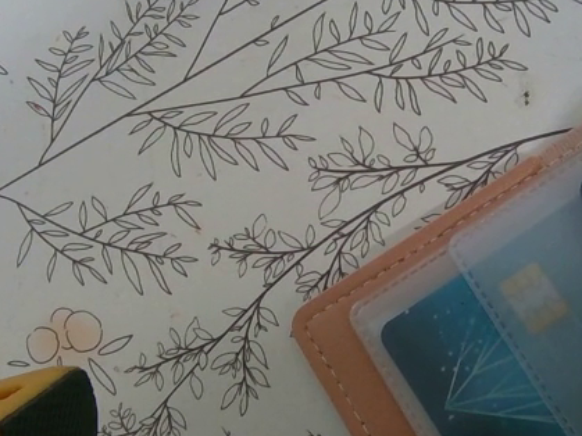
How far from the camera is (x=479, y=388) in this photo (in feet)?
0.316

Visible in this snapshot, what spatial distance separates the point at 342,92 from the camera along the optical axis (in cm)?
11.3

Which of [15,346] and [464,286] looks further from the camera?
[15,346]

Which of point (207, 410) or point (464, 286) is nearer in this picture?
point (464, 286)

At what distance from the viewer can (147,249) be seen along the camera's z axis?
0.406 feet

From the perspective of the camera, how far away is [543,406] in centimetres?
9.3

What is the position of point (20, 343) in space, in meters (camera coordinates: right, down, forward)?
(-0.061, 0.028, 0.132)

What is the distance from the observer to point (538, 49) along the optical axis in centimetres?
10.2

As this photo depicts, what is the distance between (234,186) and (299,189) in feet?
0.047

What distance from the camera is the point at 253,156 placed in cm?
11.8

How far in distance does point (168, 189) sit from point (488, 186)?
68mm

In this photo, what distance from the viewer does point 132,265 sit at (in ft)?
0.409

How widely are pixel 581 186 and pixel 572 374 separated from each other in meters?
0.033

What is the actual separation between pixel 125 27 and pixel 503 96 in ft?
0.281

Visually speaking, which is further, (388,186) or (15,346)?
(15,346)

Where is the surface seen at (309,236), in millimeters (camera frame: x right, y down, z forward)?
(4, 4, 114)

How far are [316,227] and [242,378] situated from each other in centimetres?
3.5

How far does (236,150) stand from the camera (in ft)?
0.390

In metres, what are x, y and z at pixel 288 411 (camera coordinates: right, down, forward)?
(0.000, 0.039, 0.114)

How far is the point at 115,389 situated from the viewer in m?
0.125
